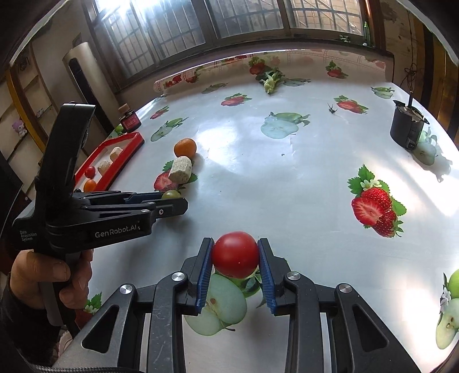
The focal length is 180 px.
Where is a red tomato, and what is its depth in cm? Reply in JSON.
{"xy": [235, 253], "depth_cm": 10.1}
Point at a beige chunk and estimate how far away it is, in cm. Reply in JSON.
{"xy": [180, 171], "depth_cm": 21.3}
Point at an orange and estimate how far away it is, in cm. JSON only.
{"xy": [185, 147], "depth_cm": 24.6}
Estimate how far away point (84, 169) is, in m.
0.365
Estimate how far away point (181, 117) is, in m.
0.396
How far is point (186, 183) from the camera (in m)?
0.232
